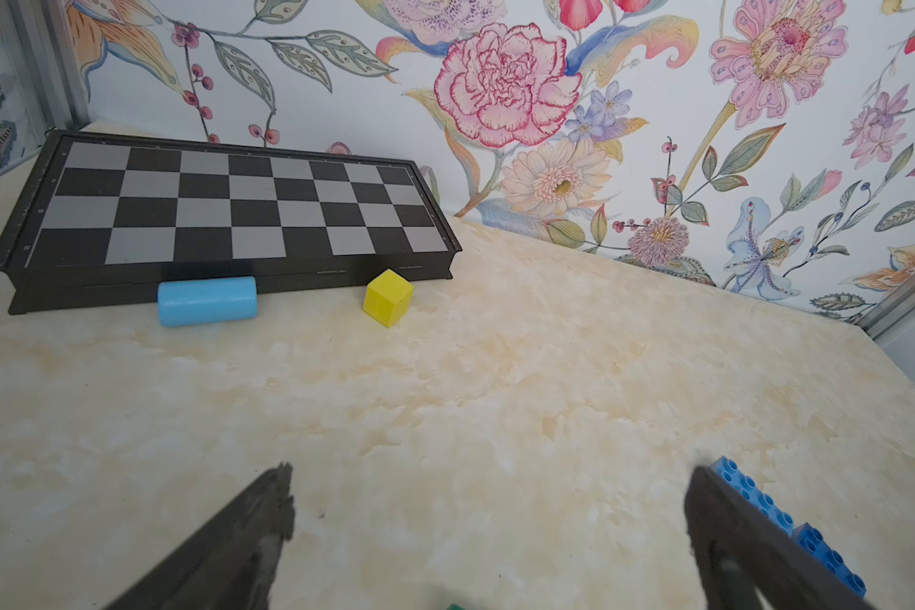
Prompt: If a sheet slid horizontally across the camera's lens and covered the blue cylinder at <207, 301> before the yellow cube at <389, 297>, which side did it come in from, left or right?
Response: left

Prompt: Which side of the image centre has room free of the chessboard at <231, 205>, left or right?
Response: right

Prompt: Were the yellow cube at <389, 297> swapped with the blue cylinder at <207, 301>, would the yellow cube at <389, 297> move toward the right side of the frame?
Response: no

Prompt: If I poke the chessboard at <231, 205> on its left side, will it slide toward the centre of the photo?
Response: yes

